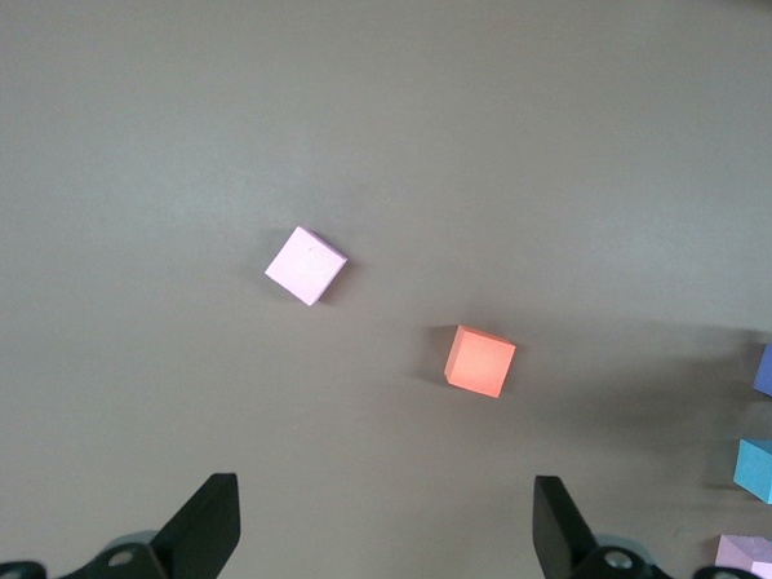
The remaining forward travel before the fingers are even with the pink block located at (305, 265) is 38.2 cm.
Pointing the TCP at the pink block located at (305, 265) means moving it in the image up.
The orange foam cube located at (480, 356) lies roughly 40.2 cm from the fingertips.
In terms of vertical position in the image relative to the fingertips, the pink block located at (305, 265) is further up.
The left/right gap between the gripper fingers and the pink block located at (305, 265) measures 11.1 cm to the left.
